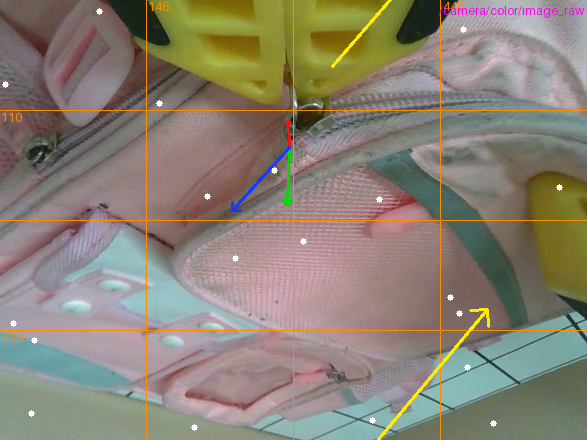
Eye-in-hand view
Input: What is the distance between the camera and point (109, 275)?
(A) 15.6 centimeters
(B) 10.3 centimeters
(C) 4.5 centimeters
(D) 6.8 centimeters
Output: (A) 15.6 centimeters
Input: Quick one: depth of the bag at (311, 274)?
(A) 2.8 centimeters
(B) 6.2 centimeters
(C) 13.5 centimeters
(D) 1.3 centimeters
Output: (C) 13.5 centimeters
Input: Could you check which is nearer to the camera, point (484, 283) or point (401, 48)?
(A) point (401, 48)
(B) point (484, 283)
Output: (A) point (401, 48)
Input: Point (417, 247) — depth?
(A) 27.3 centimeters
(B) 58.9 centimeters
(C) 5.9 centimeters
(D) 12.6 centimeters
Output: (D) 12.6 centimeters
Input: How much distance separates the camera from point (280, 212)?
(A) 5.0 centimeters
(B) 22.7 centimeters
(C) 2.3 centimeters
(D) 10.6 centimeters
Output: (D) 10.6 centimeters
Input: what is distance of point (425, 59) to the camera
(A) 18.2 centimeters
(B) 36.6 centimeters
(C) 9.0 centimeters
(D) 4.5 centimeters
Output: (C) 9.0 centimeters
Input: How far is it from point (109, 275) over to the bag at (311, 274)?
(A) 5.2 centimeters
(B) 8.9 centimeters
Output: (B) 8.9 centimeters
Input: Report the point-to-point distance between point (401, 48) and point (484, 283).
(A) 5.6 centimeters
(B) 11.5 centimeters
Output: (B) 11.5 centimeters
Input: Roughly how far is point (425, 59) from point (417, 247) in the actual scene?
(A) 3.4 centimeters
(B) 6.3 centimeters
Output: (B) 6.3 centimeters
